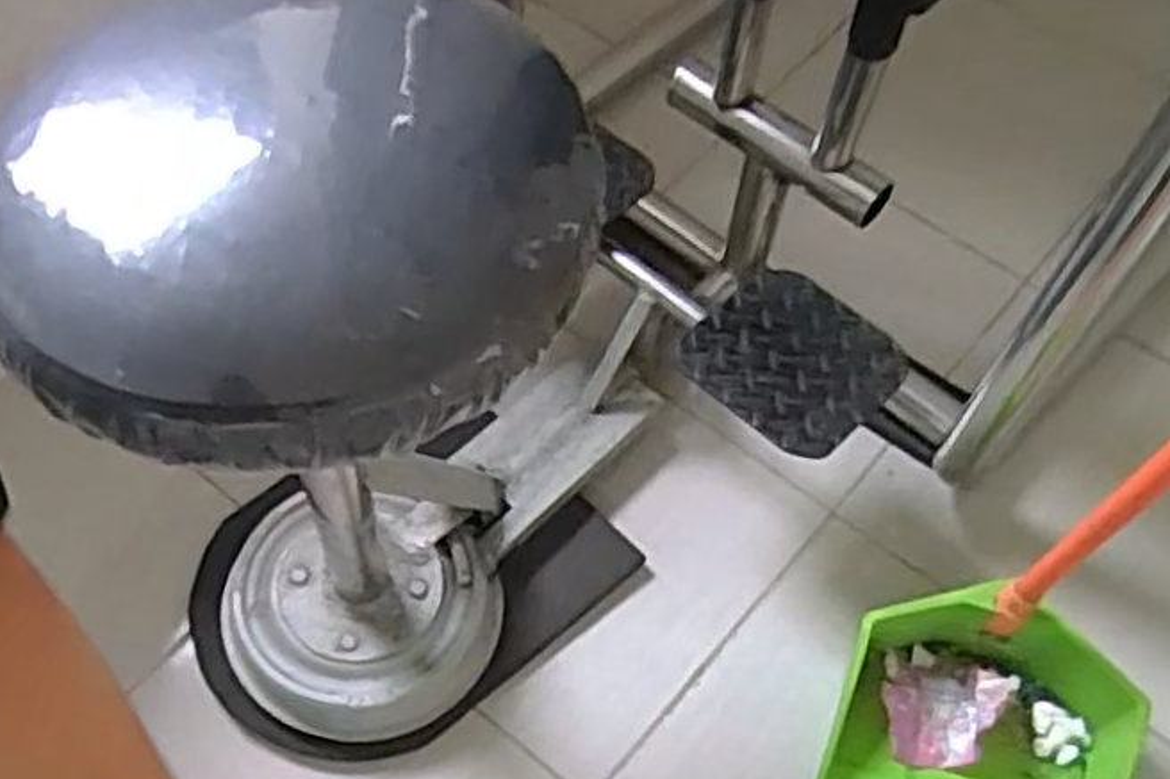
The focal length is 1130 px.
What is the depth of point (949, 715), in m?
1.018
